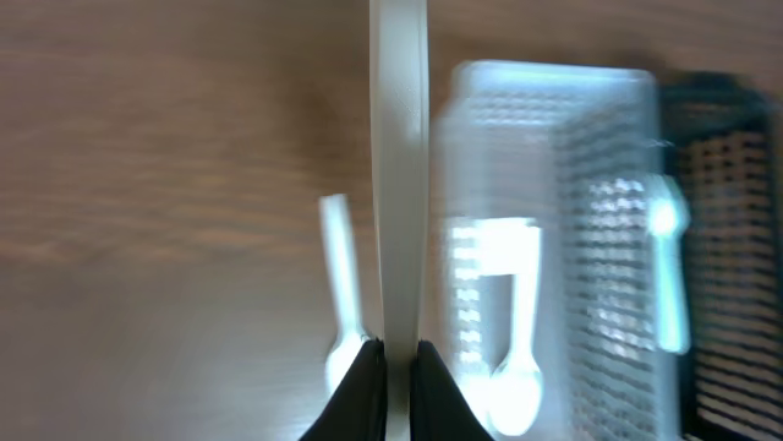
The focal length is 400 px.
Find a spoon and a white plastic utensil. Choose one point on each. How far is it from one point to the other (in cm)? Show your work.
Spoon: at (518, 379), depth ≈ 32.4 cm
White plastic utensil: at (667, 214), depth ≈ 34.4 cm
Gap in the image plane ≈ 19.2 cm
Depth gap = 34.4 - 32.4 = 2.0 cm
Total distance = sqrt(gap in the image plane^2 + depth gap^2) = sqrt(19.2^2 + 2.0^2) = 19.3 cm
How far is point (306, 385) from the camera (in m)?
0.289
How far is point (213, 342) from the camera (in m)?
0.276
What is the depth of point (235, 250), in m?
0.284
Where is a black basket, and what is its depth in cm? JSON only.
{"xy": [716, 120], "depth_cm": 31.0}
